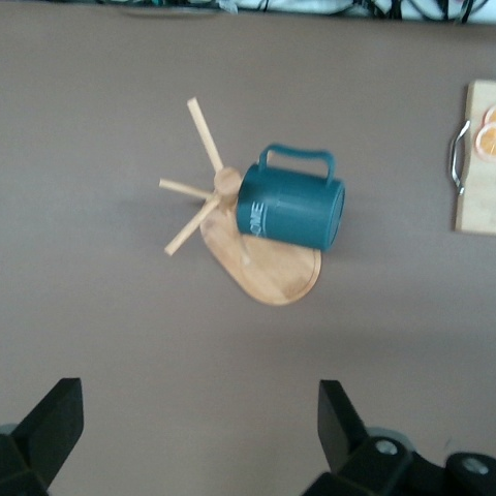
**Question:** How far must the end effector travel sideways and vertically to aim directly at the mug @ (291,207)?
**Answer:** 76mm right, 86mm up

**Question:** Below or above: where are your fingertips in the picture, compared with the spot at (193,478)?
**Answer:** above

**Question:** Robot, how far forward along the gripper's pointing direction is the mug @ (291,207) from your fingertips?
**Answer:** ~242mm

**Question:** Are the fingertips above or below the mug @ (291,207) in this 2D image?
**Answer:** below

